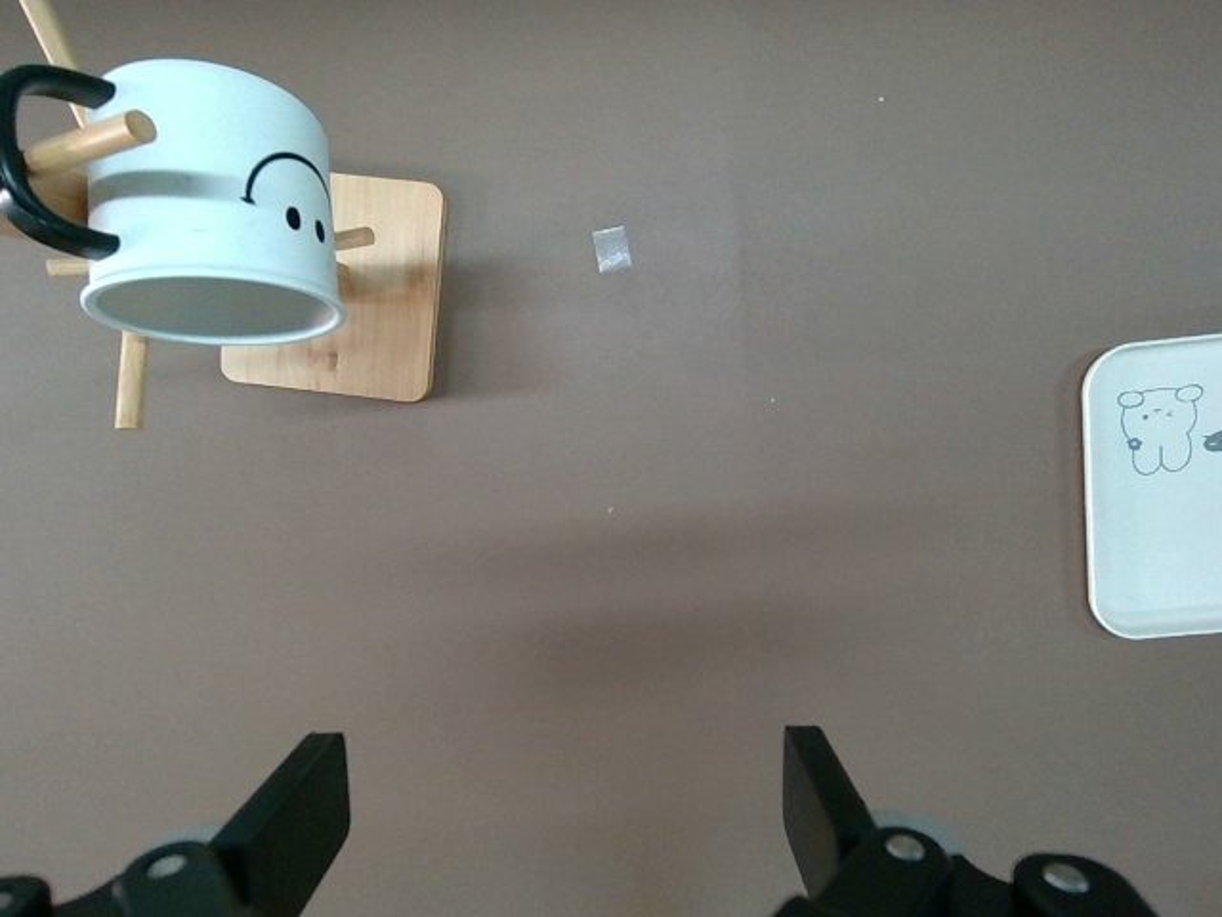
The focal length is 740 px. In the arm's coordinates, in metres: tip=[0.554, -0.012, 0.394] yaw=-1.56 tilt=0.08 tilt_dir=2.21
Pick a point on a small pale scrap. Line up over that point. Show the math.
Small pale scrap: pixel (613, 253)
Spot straight below the gripper: (639, 476)
Gap right in the picture ≈ -0.016 m
Gap up in the picture ≈ 0.165 m
Picture right, in the arm's axes = (cos(yaw), sin(yaw)) = (cos(-1.56), sin(-1.56)) = (0.011, -1.000)
Picture up, in the arm's axes = (-sin(yaw), cos(yaw)) = (1.000, 0.011)
Move = gap right × picture right + gap up × picture up = -0.016 × (0.011, -1.000) + 0.165 × (1.000, 0.011) = (0.165, 0.018) m
Goal = tip + move = (0.554, -0.012) + (0.165, 0.018) = (0.719, 0.006) m
Distance to move = √(0.165² + 0.018²) = 0.166 m
Already lined up (within 0.02 m)? 0.166 ≥ 0.02, so no
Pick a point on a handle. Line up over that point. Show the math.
Handle: pixel (48, 81)
Spot straight below the gripper: (639, 476)
Gap right in the picture ≈ -0.188 m
Gap up in the picture ≈ 0.184 m
Picture right, in the arm's axes = (cos(yaw), sin(yaw)) = (cos(-1.56), sin(-1.56)) = (0.011, -1.000)
Picture up, in the arm's axes = (-sin(yaw), cos(yaw)) = (1.000, 0.011)
Move = gap right × picture right + gap up × picture up = -0.188 × (0.011, -1.000) + 0.184 × (1.000, 0.011) = (0.182, 0.190) m
Goal = tip + move = (0.554, -0.012) + (0.182, 0.190) = (0.736, 0.178) m
Distance to move = √(0.182² + 0.190²) = 0.263 m
Already lined up (within 0.02 m)? 0.263 ≥ 0.02, so no
